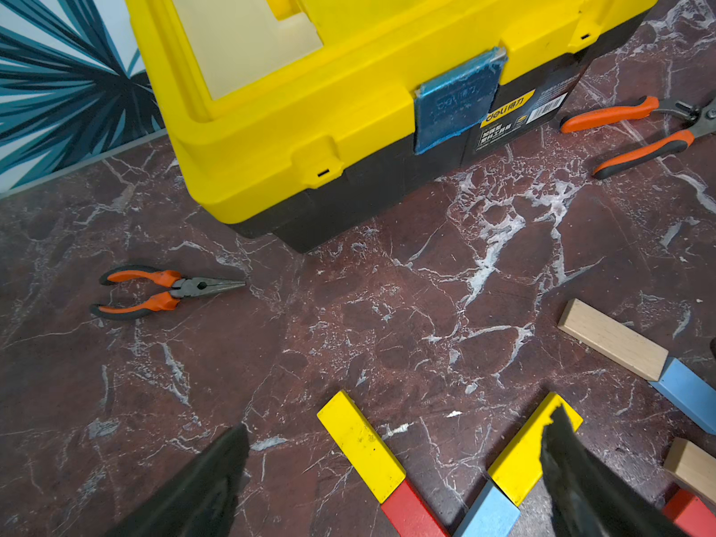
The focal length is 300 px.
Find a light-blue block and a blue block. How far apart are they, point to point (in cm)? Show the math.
Light-blue block: pixel (710, 411), depth ~ 26.2 cm
Blue block: pixel (492, 515), depth ~ 25.1 cm
Difference across the image ~ 20.9 cm
Depth difference = 26.2 - 25.1 = 1.1 cm
Total distance = sqrt(difference across the image**2 + depth difference**2) = sqrt(20.9**2 + 1.1**2) = 20.9 cm
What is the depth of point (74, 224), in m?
0.353
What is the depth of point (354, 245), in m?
0.329
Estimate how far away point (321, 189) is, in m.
0.216
